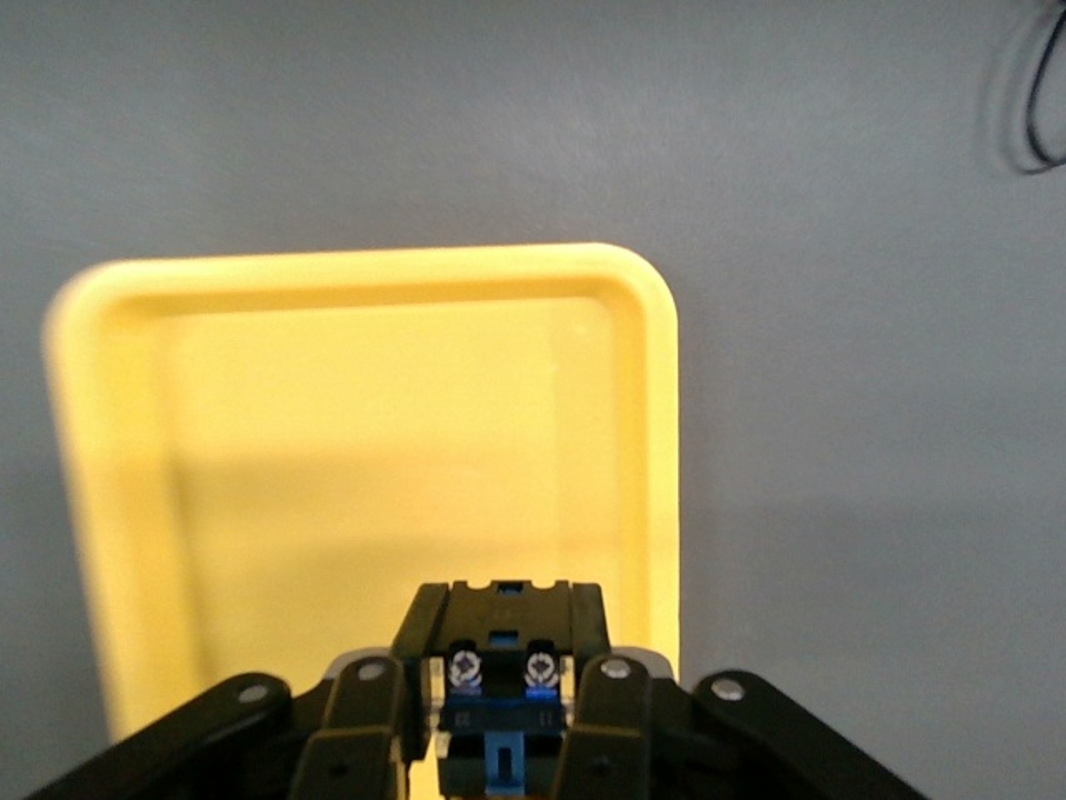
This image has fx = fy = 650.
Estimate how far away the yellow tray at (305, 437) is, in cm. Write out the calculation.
Real size ≈ 27.2 cm
Opposite edges: (73, 505), (677, 427)
Size in pixels = sqrt((677 - 73)^2 + (505 - 427)^2) = 609 px
Depth = focal length * real size / size in pixels = 650 * 27.2 / 609 = 29.0 cm
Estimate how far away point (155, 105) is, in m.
0.28
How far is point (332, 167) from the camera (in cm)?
29.3
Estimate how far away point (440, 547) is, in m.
0.33
